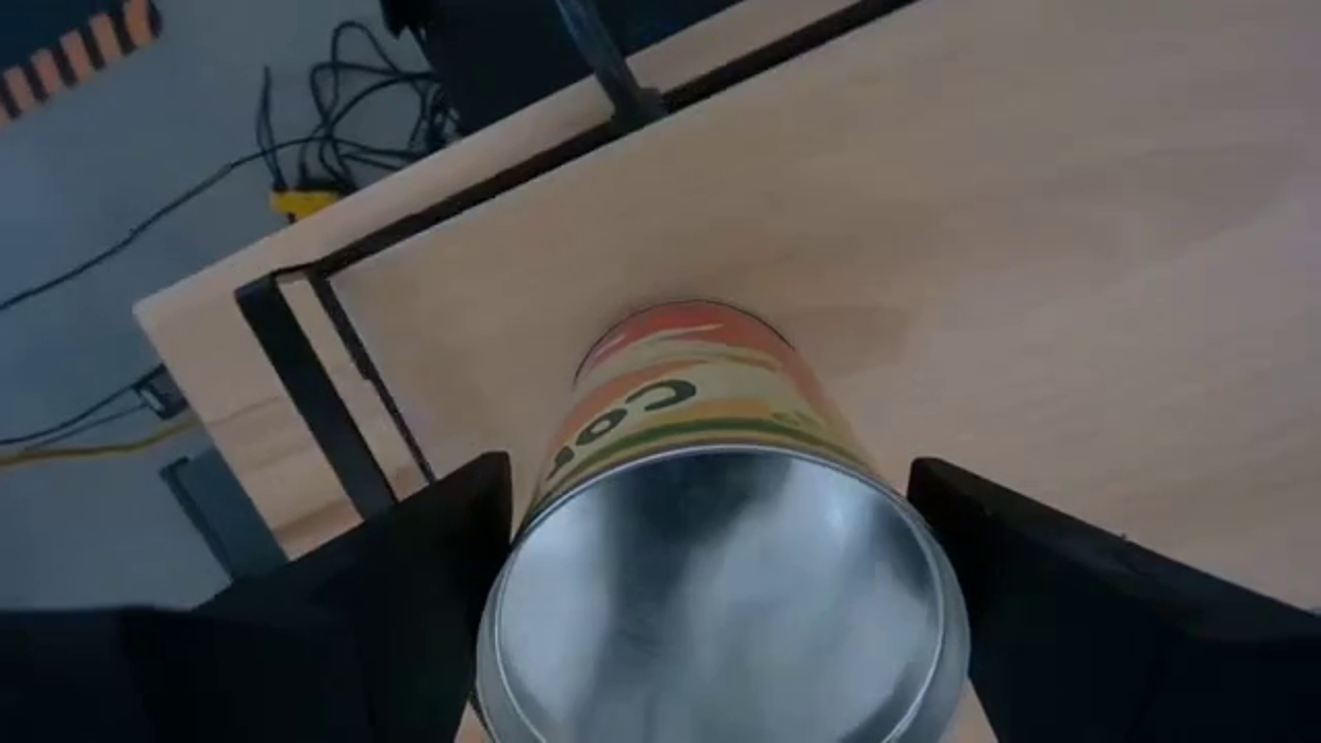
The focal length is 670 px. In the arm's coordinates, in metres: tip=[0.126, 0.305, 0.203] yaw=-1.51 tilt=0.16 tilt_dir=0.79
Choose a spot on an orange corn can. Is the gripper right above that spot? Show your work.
Orange corn can: pixel (711, 547)
Going straight down, the gripper lands at: (726, 494)
Offset right in the image ≈ -0.002 m
Offset up in the image ≈ 0.001 m
Image right, in the arm's axes = (cos(yaw), sin(yaw)) = (cos(-1.51), sin(-1.51)) = (0.061, -0.998)
Image up, in the arm's axes = (-sin(yaw), cos(yaw)) = (0.998, 0.061)
Move = offset right * image right + offset up * image up = -0.002 * (0.061, -0.998) + 0.001 * (0.998, 0.061) = (0.001, 0.002) m
Goal = tip + move = (0.126, 0.305) + (0.001, 0.002) = (0.127, 0.307) m
Distance to move = sqrt(0.001^2 + 0.002^2) = 0.002 m
Lined up (within 0.02 m)? 0.002 < 0.02, so yes
